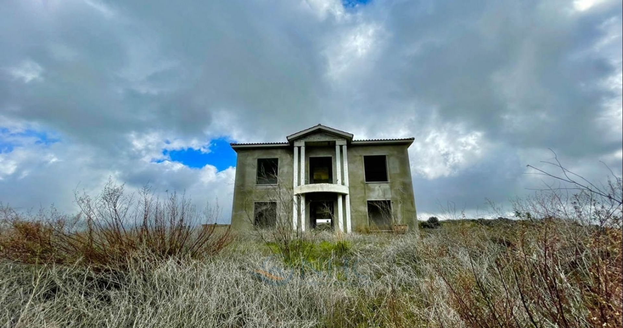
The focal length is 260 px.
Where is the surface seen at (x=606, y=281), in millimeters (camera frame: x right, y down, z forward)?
(2017, 802, 1811)

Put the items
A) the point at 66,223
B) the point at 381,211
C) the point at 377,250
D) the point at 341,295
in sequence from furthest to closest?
1. the point at 381,211
2. the point at 377,250
3. the point at 66,223
4. the point at 341,295

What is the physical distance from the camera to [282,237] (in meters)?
6.88

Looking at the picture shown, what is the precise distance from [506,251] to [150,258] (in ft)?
20.1

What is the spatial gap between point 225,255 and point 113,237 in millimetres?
2207

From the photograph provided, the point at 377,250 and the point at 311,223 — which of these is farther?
the point at 311,223

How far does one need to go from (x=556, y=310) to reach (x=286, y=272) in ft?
12.4

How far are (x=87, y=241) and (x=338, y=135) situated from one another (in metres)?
13.1

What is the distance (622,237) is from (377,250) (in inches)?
232

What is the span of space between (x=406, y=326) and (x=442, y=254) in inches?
105

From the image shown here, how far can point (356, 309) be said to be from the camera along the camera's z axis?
3924 millimetres

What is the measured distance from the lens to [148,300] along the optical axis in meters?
3.78

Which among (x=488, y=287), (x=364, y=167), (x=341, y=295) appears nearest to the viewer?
(x=488, y=287)

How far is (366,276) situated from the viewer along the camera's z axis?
5125 mm

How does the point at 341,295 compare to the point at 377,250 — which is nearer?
the point at 341,295

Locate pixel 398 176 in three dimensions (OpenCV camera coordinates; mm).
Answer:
(5139, 763, 15547)

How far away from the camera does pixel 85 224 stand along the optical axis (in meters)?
4.82

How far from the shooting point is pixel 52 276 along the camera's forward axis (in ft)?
13.1

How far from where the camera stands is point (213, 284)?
14.0 feet

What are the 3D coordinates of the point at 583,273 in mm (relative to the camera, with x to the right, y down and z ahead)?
(3153, 1267, 3066)

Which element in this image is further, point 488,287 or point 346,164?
point 346,164

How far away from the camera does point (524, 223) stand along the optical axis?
4922 millimetres

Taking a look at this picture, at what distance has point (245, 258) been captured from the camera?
5.84 metres
